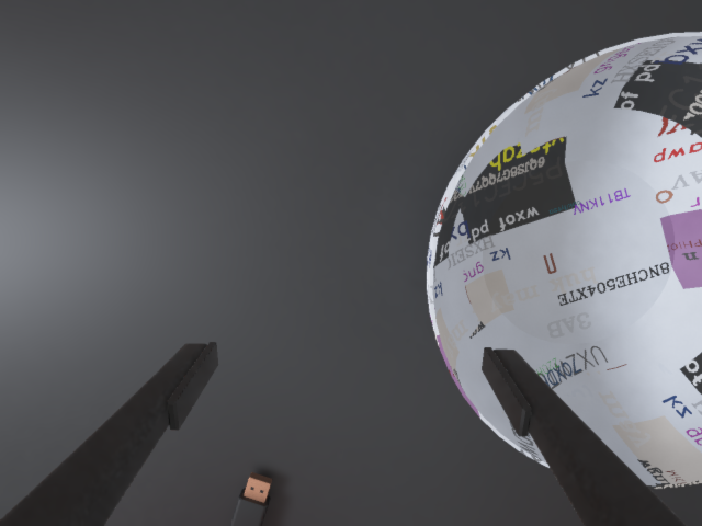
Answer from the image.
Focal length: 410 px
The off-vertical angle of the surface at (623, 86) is 25 deg.
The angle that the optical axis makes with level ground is 80 deg.
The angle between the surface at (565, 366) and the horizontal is 38 deg.
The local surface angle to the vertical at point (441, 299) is 27 deg.
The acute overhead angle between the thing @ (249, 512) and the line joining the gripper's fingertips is 73 deg.
